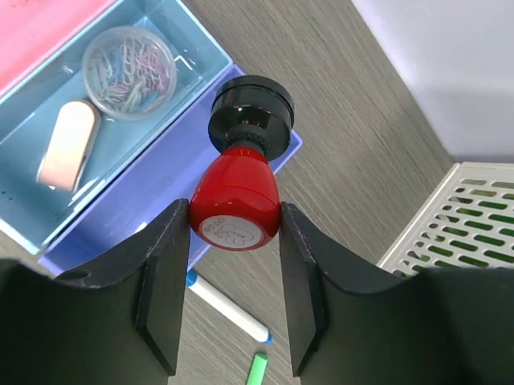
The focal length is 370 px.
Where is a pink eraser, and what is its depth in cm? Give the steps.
Location: (66, 143)
Endpoints: (55, 187), (86, 101)
Size in the image = sqrt((86 - 55)^2 + (187 - 101)^2) = 91 px
Physical size: about 6.2 cm
Depth = focal length * physical size / size in the image = 370 * 6.2 / 91 = 25.2 cm
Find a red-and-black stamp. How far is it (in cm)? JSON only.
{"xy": [236, 192], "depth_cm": 12.8}
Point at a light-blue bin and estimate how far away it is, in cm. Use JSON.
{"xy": [9, 187], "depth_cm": 24.9}
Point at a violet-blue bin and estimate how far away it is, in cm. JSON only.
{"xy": [161, 175], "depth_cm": 29.7}
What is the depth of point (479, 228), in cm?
31.7
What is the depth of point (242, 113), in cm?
15.6
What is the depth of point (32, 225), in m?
0.226
